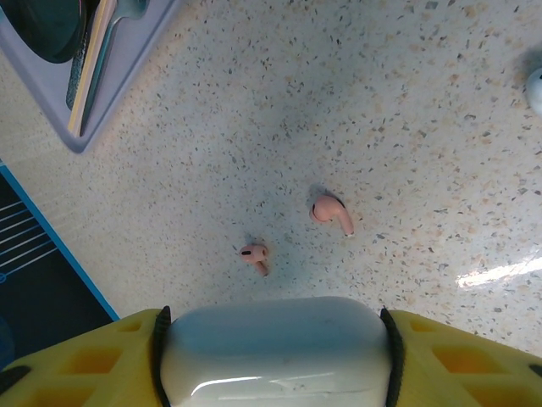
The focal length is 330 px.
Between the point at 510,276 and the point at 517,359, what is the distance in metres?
0.13

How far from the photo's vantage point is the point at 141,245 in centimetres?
40.1

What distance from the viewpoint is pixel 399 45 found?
6.11 inches

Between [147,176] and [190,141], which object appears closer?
[190,141]

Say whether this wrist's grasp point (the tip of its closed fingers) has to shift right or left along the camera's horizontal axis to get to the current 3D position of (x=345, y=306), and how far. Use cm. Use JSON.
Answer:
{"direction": "right", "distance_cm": 1.7}

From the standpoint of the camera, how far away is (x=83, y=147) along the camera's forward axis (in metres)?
0.35

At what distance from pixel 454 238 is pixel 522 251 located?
0.03 metres

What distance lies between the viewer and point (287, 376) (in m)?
0.07

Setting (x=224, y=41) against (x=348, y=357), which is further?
(x=224, y=41)

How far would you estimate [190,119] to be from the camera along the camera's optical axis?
0.26 meters

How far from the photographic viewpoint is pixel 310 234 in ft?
0.78

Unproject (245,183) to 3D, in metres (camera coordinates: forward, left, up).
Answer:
(0.254, 0.021, 0.018)

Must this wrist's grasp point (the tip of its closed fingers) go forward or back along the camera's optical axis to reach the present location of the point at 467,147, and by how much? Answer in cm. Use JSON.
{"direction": "forward", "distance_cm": 6.5}

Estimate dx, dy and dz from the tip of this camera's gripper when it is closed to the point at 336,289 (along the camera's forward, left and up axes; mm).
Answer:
(155, -47, -27)

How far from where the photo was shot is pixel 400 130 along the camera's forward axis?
0.17 meters

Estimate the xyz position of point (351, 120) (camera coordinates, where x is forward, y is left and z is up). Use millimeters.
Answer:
(185, -44, 48)

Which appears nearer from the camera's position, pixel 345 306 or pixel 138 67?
pixel 345 306

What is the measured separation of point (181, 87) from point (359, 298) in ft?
0.67

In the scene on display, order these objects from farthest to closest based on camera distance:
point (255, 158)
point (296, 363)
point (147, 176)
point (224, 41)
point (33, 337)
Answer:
point (33, 337) → point (147, 176) → point (255, 158) → point (224, 41) → point (296, 363)

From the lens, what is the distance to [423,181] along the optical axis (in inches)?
6.96

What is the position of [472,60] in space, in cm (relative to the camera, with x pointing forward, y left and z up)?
(14.2, -8.7, 6.3)

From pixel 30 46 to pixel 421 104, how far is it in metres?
0.34

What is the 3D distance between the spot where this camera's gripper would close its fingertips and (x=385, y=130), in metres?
0.13

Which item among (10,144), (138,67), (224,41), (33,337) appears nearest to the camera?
(224,41)

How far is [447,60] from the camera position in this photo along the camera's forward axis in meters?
0.15

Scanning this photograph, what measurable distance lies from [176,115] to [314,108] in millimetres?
123
